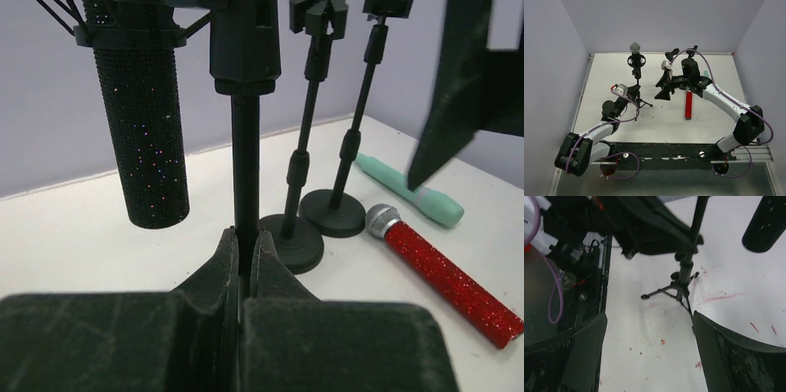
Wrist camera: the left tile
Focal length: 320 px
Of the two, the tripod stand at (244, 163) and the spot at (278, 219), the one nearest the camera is the tripod stand at (244, 163).
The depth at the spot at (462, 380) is 32.5 cm.
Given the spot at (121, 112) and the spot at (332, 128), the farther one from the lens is the spot at (332, 128).
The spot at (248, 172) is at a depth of 12.2 cm.
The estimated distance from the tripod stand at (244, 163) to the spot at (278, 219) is 36.5 cm.
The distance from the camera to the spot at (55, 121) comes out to 49.3 cm.
